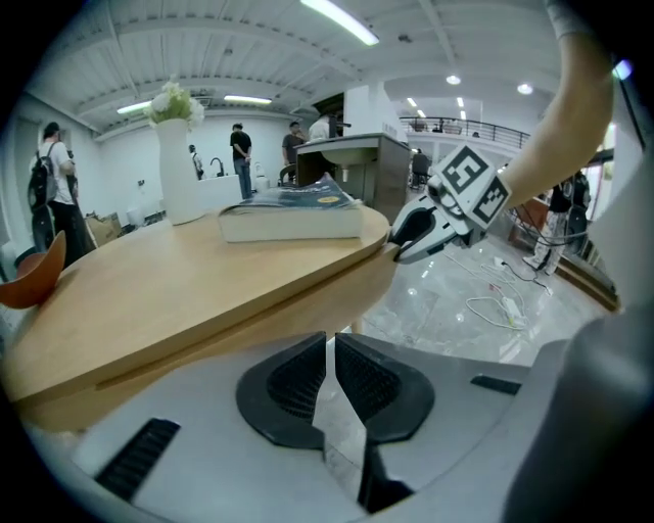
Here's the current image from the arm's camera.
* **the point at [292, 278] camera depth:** 12.4 cm.
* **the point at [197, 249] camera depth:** 16.2 cm.
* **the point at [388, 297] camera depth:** 72.1 cm.
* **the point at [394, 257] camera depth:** 23.7 cm.
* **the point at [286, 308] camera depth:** 12.0 cm.
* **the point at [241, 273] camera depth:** 12.7 cm.
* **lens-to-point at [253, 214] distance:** 16.6 cm.
